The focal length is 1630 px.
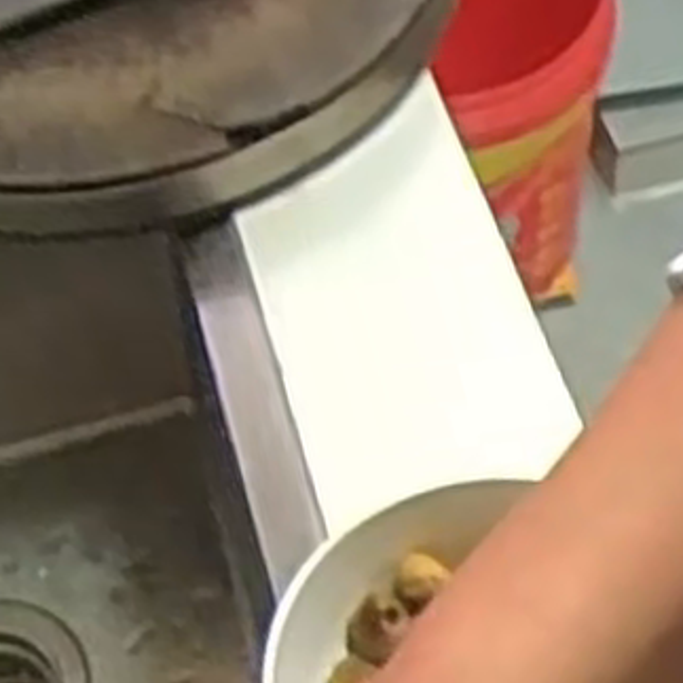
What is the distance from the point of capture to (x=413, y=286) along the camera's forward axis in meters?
0.758

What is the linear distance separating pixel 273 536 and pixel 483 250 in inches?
7.70

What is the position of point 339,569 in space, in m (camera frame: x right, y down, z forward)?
(-0.001, 0.079, 0.560)

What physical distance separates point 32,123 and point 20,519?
235 millimetres

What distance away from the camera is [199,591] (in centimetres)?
82.1

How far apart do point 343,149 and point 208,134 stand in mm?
60

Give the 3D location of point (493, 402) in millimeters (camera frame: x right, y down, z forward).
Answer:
(72, 29, 770)

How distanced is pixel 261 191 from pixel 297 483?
0.467ft

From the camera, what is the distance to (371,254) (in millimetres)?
749

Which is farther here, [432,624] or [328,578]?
[328,578]

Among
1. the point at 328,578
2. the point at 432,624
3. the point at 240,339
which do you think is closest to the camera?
the point at 432,624

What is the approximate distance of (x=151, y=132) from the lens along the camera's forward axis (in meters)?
0.709

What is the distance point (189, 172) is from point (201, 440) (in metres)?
0.222

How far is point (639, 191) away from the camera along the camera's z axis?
174.2cm

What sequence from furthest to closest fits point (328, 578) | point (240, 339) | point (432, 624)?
1. point (240, 339)
2. point (328, 578)
3. point (432, 624)

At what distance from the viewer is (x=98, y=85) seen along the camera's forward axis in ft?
2.387

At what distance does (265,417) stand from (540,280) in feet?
3.122

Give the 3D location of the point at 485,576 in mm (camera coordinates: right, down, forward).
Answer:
(27, 45, 308)

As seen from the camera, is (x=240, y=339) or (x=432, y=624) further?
(x=240, y=339)

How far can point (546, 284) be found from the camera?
1.588 m

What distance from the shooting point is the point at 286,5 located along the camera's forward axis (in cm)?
74.7

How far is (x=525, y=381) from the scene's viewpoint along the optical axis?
77.1 centimetres
